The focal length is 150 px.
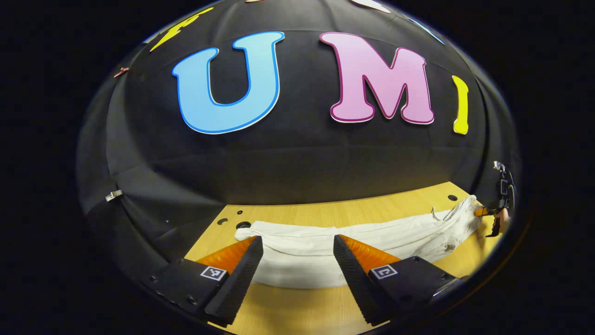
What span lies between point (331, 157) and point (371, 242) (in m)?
0.28

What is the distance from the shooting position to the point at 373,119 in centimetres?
31.6

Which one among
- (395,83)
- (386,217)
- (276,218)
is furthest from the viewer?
(276,218)

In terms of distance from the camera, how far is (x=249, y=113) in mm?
312

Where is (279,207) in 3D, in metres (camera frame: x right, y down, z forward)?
(-0.067, 0.169, 0.540)

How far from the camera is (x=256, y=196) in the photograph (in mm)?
506

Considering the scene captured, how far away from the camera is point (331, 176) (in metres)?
0.43

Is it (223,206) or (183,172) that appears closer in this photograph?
(183,172)

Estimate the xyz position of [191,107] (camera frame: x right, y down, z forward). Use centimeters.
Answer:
(-28.1, -18.2, 29.0)

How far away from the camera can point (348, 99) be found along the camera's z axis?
29.4 centimetres

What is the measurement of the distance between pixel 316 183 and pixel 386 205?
0.887 ft

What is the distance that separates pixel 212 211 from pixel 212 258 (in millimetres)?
576

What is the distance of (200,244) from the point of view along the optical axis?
13.49 inches

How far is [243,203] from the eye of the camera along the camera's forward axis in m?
0.55

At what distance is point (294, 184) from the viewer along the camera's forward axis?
0.46m

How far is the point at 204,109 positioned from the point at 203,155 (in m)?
0.16

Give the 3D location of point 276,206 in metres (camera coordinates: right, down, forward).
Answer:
(-0.082, 0.167, 0.546)

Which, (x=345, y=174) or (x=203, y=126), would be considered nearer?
(x=203, y=126)

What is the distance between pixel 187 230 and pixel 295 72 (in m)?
0.79

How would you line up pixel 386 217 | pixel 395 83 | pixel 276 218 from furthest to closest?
pixel 276 218
pixel 386 217
pixel 395 83

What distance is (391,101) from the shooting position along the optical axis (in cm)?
28.1

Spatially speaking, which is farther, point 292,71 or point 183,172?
point 183,172

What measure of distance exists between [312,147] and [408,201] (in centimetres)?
42.2
